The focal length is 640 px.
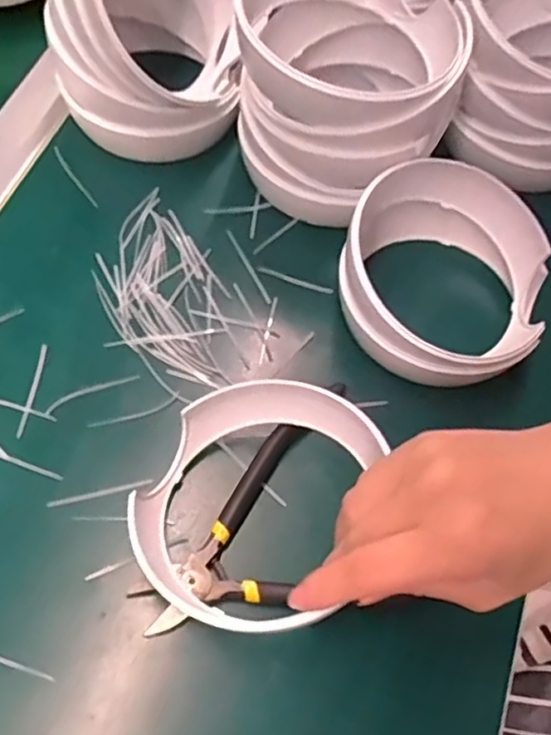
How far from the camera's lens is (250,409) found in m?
0.31

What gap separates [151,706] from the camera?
26.3 centimetres

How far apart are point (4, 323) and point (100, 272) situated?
6.1 centimetres

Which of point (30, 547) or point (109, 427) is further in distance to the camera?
point (109, 427)

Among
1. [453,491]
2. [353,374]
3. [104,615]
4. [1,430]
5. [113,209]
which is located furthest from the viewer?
[113,209]

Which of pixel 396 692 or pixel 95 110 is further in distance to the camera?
pixel 95 110

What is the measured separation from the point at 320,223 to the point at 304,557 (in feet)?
0.67

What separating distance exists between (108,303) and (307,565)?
0.18m

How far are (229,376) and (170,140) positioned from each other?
6.20 inches

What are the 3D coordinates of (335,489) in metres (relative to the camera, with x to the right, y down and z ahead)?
(0.030, 0.063, 0.323)

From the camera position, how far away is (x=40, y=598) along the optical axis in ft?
0.93

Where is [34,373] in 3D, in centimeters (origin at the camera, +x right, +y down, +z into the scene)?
(-12.8, 0.4, 34.1)

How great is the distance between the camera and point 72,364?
0.34m

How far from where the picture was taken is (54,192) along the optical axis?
1.336ft

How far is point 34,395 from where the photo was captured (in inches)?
13.14

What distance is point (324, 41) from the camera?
0.41 m

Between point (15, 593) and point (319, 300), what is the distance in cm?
22.7

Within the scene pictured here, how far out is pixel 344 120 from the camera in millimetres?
335

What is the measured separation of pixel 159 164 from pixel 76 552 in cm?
25.0

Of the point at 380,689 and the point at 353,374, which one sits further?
the point at 353,374

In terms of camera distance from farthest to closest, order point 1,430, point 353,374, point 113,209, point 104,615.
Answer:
point 113,209 > point 353,374 > point 1,430 > point 104,615

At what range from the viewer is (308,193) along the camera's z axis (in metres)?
0.39

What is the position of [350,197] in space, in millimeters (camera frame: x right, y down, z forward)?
(42, -94, 381)
